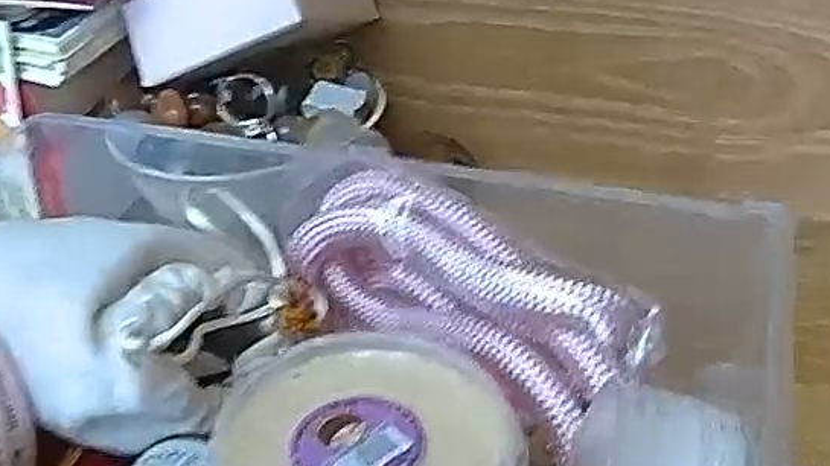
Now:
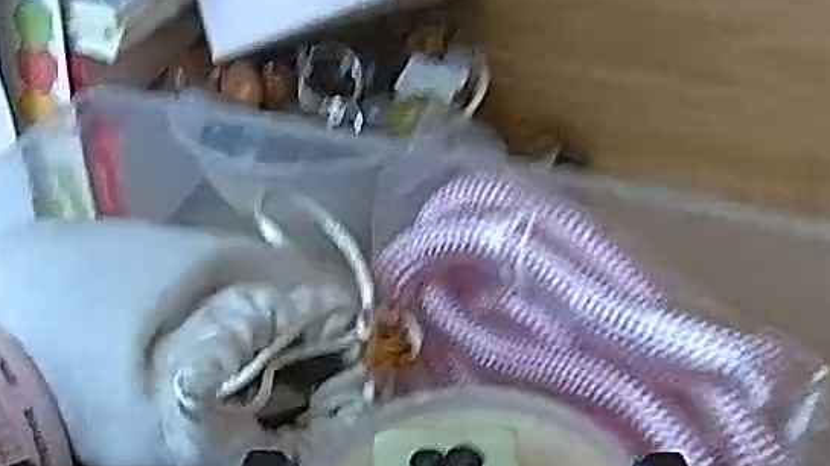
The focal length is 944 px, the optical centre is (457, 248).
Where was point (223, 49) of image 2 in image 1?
[152, 78]
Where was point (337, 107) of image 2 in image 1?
[252, 125]
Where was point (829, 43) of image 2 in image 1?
[691, 54]
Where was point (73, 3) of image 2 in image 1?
[22, 38]
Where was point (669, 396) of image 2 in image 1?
[531, 342]
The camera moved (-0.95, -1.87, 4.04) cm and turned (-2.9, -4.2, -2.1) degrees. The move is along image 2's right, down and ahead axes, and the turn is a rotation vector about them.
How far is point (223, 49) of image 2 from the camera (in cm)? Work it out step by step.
Match in image 1: (152, 78)
Lens distortion: too large to triangulate
Depth by eye ≈ 30.1 cm
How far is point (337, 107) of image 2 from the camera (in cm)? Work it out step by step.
Match in image 1: (252, 125)
Lens distortion: small
With the camera's turn undone = (252, 125) rotated by (2.9, 4.2, 2.1) degrees = (328, 72)
Disparity in y = 72 − 107 = -35 px
Pixels from centre = 72 − 248 = -176 px
Depth = (focal length × move down − pixels from centre × move ahead) ÷ disparity = (944 × (-1.87) − (-176) × 4.04) ÷ (-35) = (-1765.28 − (-711.04)) ÷ (-35) = -1054.24 ÷ (-35) = 30.1 cm
